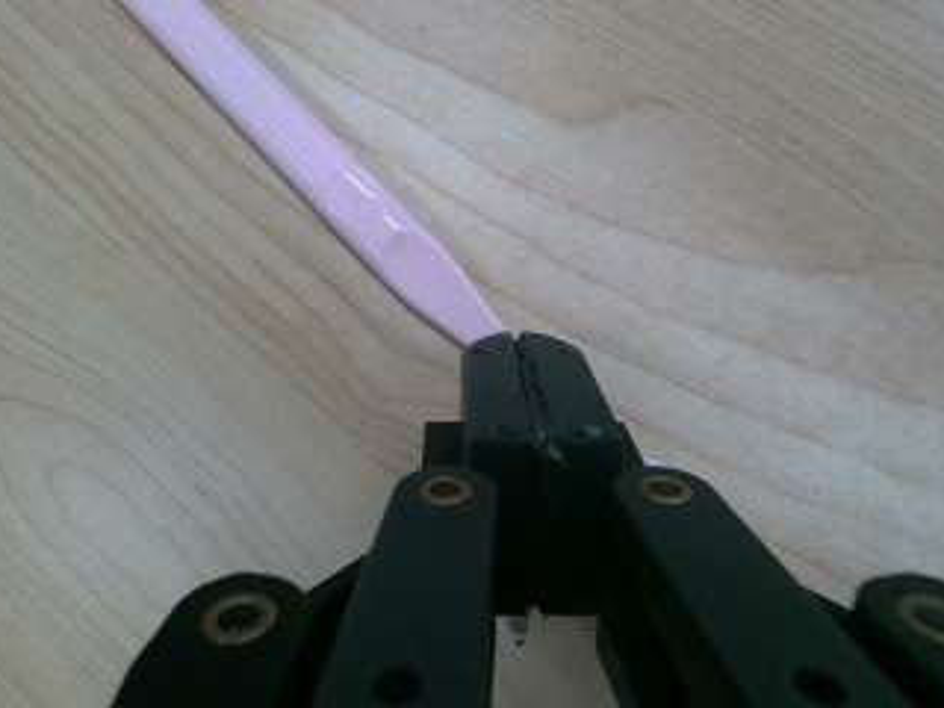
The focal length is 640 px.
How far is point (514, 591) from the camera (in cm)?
7.8
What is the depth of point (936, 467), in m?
0.101
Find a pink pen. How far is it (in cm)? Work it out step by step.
Pixel: (308, 154)
Endpoints: (293, 183), (338, 140)
Size in the image = √((338 − 293)² + (183 − 140)²) = 62 px
True size ≈ 1.2 cm
Depth = focal length × true size ÷ size in the image = 640 × 1.2 ÷ 62 = 12.4 cm
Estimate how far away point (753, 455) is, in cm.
10.6
